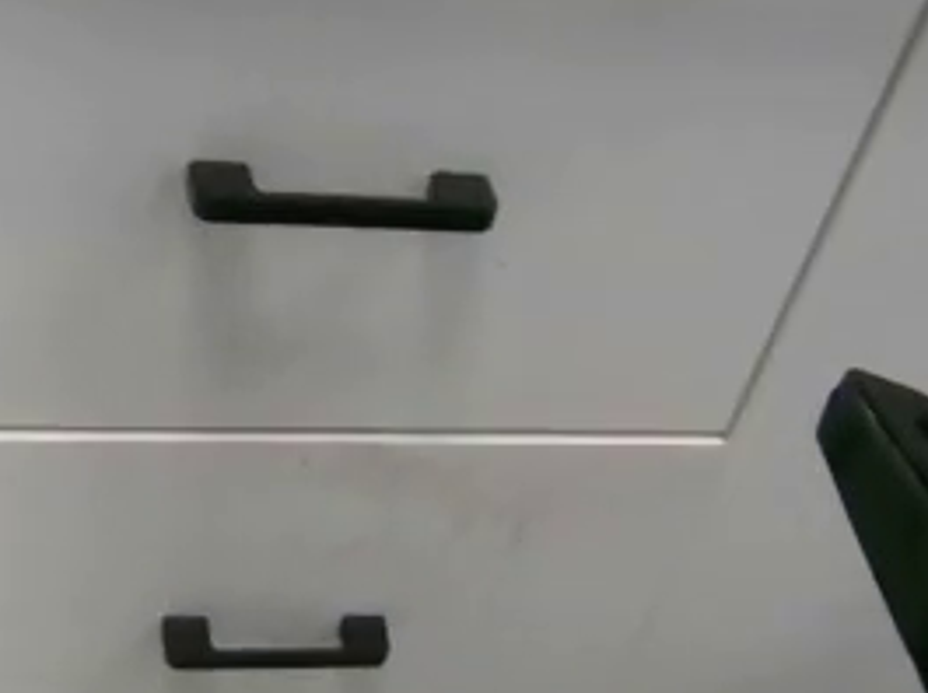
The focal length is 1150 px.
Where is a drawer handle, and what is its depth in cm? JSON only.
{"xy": [229, 197], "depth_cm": 36.0}
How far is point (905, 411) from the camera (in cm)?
12.1
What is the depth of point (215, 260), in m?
0.393
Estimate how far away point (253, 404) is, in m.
0.437
